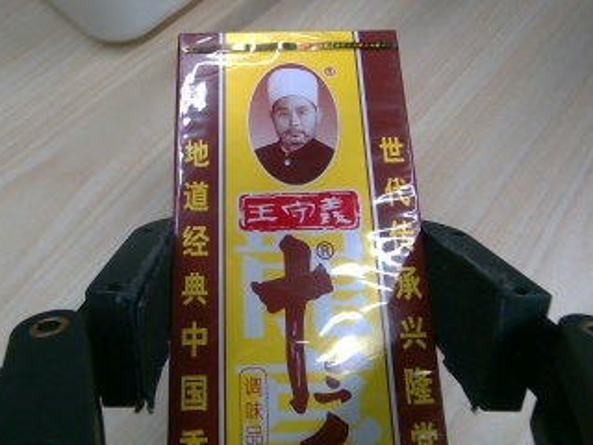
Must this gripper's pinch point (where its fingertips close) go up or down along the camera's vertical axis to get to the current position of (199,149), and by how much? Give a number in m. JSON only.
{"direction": "up", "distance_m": 0.023}

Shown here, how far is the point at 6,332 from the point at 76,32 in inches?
5.78

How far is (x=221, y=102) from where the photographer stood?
0.292ft

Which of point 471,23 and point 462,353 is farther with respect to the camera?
point 471,23

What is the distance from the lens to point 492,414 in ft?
0.43

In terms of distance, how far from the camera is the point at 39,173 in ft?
0.53

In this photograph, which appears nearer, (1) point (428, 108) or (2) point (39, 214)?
(2) point (39, 214)

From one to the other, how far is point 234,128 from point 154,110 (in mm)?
104

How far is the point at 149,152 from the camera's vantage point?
16.6 centimetres

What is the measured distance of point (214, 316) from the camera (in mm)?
77

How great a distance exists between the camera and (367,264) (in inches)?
3.27

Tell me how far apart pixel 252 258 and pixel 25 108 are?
16.0cm

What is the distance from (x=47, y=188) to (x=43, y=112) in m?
0.04

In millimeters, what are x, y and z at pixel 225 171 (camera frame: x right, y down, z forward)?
(-15, -11, 85)

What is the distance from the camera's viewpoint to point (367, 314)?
80 millimetres

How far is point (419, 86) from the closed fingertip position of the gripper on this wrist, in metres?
0.11

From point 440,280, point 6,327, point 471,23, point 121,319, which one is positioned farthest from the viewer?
point 471,23

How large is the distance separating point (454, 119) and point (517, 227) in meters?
0.05

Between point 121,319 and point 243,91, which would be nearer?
point 121,319

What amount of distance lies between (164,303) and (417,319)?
1.94 inches

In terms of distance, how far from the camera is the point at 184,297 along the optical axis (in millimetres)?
77

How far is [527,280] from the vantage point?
71 mm

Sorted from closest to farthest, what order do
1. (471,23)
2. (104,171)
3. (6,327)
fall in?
1. (6,327)
2. (104,171)
3. (471,23)

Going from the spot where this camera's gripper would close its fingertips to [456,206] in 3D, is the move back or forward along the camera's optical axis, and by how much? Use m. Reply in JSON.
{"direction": "forward", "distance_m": 0.046}

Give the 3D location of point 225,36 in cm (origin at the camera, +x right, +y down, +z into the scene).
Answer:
(-1.7, -4.4, 9.4)

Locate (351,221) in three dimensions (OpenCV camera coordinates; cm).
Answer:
(1.1, 0.0, 8.5)

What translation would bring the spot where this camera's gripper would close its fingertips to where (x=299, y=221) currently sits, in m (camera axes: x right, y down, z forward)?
(0.001, -0.008, -0.030)
